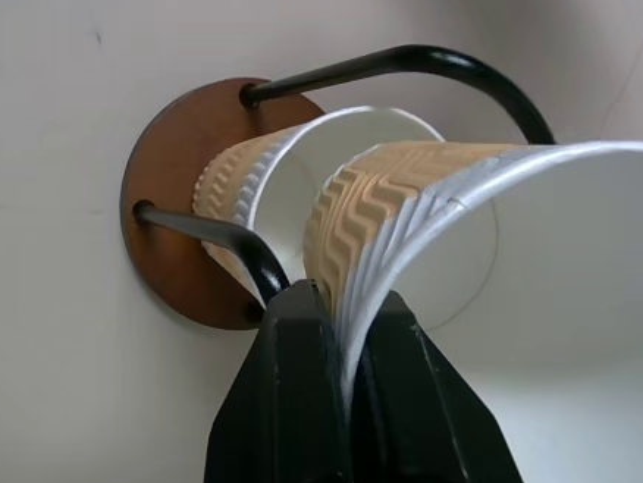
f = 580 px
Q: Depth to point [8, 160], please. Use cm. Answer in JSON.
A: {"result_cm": 19.7}
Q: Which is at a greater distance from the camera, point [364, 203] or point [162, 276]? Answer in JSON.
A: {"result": "point [162, 276]"}
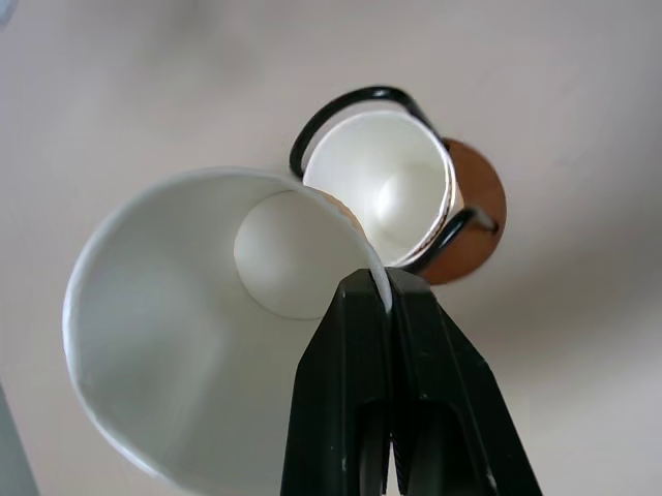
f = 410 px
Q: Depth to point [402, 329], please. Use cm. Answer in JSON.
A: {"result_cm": 6.9}
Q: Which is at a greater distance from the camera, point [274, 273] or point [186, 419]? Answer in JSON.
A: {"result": "point [274, 273]"}
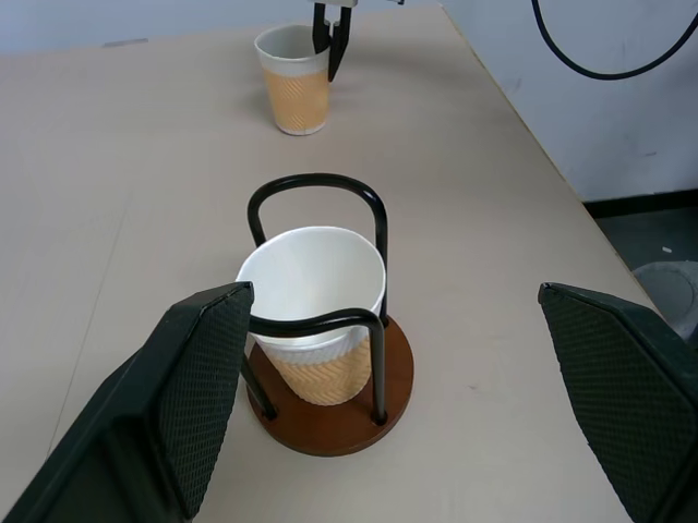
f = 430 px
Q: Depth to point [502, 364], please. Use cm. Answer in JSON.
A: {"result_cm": 26.5}
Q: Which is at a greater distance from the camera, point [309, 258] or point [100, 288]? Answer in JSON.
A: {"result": "point [100, 288]"}
